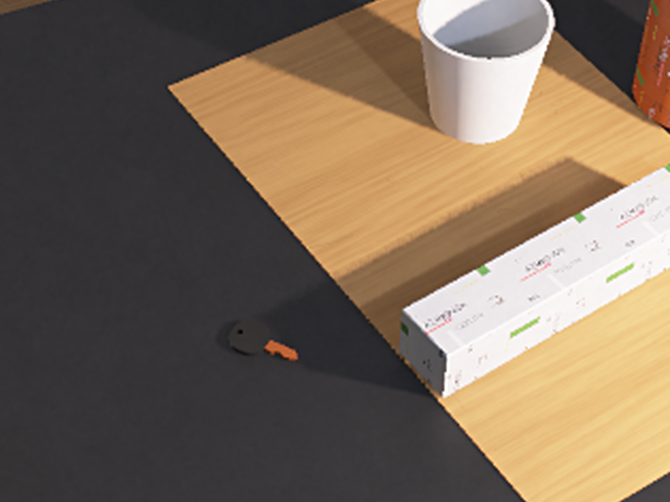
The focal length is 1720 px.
[request] What is the depth value of the box at [556, 277], in metres? A rough figure will do. Reply in plain English.
[reply] The depth is 1.00 metres.
[request] Length of the straight line joining the cup at [486, 30] and the key at [258, 341], in metres? A rough figure will do. Reply in plain English.
[reply] It's about 0.28 metres.
[request] Pixel [128, 173] from the box at [556, 277], distance, in metres? A rough figure will do. Reply in plain English.
[reply] Close to 0.29 metres.
[request] What is the distance between the camera and the key at [258, 341], in metres? A rough figure will do. Reply in plain English.
[reply] It's roughly 1.01 metres from the lens.
[request] Guess how far the cup at [486, 30] is from the lens. Report lengths in metres. A rough figure will do. Reply in plain English.
[reply] The cup at [486, 30] sits about 1.14 metres away.
[request] How far from the camera would you say pixel [490, 322] is, in metres? A rough figure will do. Reply in plain English.
[reply] Looks like 0.97 metres.
[request] Length of the straight line joining pixel [490, 322] and pixel [634, 220], in metres? A rough figure will do. Reply in plain English.
[reply] The distance is about 0.12 metres.
[request] Camera distance of pixel [449, 41], in metres? A rough figure will do. Reply in plain English.
[reply] The camera is 1.13 metres from pixel [449, 41].
